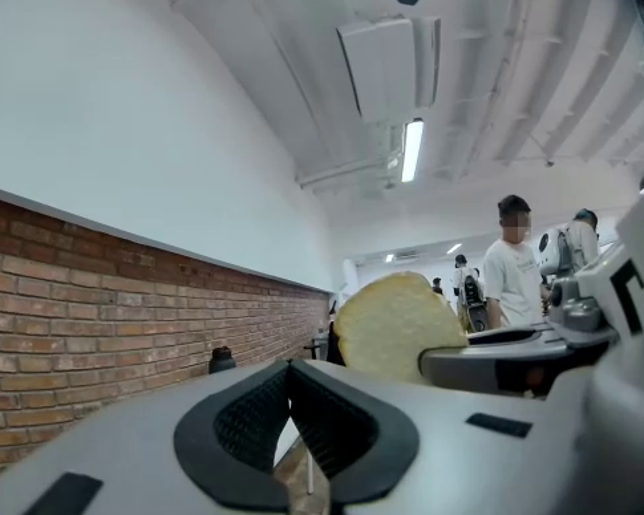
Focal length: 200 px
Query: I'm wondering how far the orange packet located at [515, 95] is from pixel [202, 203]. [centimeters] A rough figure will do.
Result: Not found
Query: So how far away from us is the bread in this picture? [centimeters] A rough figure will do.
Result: Around 16cm
